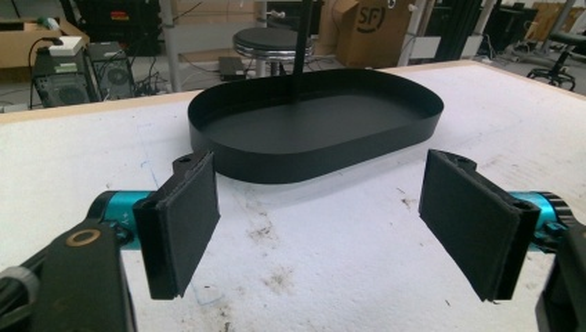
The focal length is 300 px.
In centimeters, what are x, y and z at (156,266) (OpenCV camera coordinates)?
(-3.3, 2.4, 7.2)

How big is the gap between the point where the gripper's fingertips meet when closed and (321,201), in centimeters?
12.9

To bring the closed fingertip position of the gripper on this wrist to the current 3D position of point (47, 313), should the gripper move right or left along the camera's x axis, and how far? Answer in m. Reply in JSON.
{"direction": "left", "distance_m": 0.047}

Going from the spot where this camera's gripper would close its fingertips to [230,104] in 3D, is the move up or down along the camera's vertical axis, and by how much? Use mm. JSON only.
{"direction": "up", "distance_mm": 79}

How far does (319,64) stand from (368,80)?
2.317m

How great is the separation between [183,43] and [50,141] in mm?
1728

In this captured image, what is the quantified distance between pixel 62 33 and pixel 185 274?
2.518 metres

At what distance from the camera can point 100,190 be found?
0.229 meters

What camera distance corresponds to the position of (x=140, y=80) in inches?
76.80

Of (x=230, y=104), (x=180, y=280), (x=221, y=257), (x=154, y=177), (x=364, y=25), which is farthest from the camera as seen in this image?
(x=364, y=25)

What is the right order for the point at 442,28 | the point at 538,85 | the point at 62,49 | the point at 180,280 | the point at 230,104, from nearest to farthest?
the point at 180,280 < the point at 230,104 < the point at 538,85 < the point at 62,49 < the point at 442,28

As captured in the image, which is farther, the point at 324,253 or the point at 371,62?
the point at 371,62

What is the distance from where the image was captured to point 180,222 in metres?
0.076

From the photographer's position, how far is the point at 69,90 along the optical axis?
46.60 inches

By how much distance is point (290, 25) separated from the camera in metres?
2.098

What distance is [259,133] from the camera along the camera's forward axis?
318 millimetres

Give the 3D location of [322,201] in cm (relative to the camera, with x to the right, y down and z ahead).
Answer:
(2.4, 2.8, 24.1)

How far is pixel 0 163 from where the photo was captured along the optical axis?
244 mm

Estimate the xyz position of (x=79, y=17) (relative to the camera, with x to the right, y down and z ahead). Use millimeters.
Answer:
(-1673, -1164, 2327)

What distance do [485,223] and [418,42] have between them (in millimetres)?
2130

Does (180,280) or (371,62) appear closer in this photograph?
(180,280)

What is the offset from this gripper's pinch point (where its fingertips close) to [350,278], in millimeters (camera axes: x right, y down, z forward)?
(25, 62, 70)

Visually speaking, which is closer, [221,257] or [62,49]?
[221,257]

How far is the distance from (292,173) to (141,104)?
0.223 m

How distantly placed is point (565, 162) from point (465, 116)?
0.411 feet

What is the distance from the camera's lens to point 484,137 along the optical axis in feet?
1.212

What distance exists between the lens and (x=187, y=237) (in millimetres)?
80
